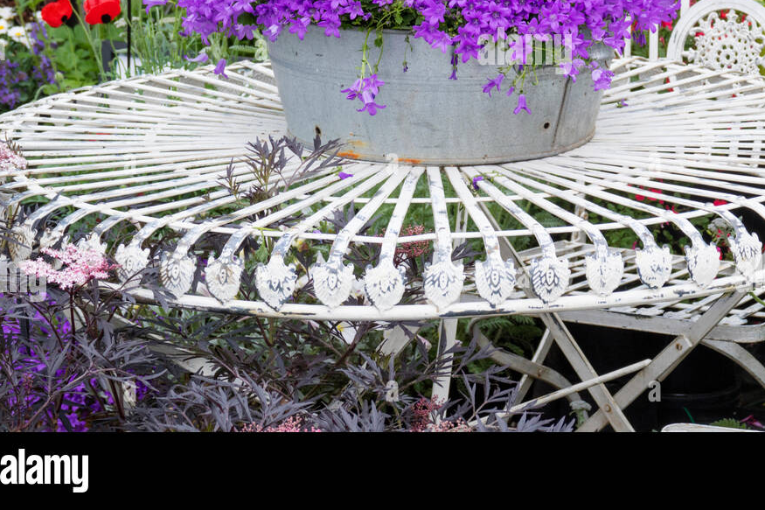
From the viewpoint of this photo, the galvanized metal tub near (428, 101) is 1.64m away.
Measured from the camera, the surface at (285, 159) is 1.60m away.
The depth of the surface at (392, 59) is 1.63m.
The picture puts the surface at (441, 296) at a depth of 1.42m.
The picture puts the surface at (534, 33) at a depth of 1.59m.
